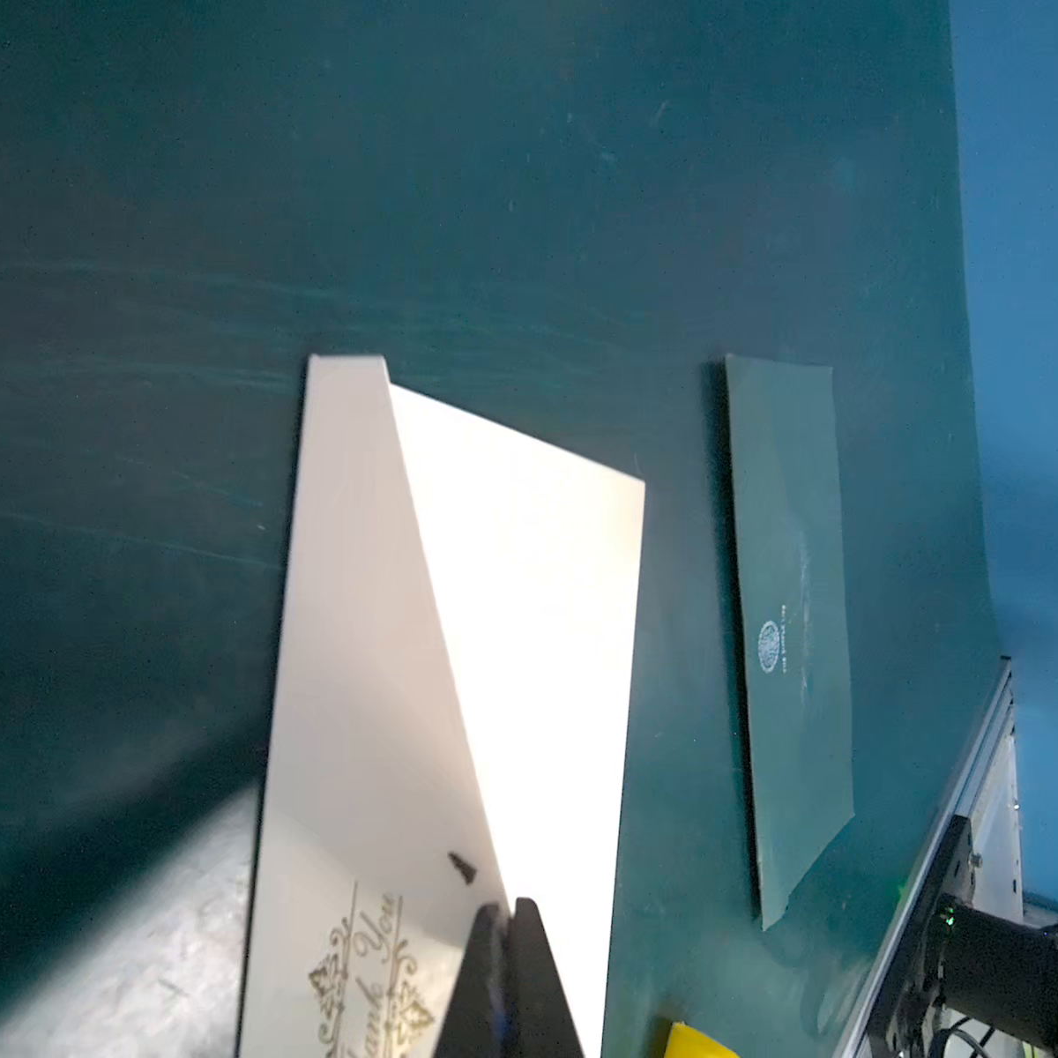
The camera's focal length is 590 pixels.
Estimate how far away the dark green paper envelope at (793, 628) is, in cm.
25.3
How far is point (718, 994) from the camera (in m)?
0.232
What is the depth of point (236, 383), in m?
0.112
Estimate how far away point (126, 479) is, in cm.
10.1
